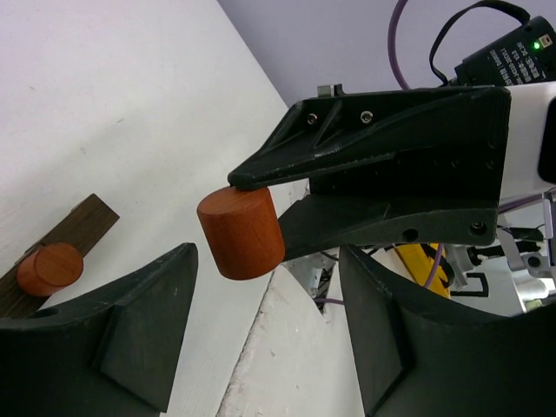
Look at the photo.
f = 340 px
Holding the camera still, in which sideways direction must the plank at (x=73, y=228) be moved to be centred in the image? right
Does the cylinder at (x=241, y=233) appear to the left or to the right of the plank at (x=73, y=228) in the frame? right
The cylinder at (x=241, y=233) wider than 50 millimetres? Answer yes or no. no
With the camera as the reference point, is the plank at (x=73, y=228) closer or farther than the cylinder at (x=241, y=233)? farther
